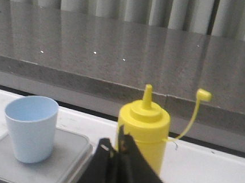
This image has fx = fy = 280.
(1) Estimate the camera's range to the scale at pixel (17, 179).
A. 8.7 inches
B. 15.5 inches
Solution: B
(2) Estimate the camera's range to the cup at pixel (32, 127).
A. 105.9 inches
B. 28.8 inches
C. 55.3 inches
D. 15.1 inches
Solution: D
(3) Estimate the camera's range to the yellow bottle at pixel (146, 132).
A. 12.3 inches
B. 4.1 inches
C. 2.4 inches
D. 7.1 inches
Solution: A
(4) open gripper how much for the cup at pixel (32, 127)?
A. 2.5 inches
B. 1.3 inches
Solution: A
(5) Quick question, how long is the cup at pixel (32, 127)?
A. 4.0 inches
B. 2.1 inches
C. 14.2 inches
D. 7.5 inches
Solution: A
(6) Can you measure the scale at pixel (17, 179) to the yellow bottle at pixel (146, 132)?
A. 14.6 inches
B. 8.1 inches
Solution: B
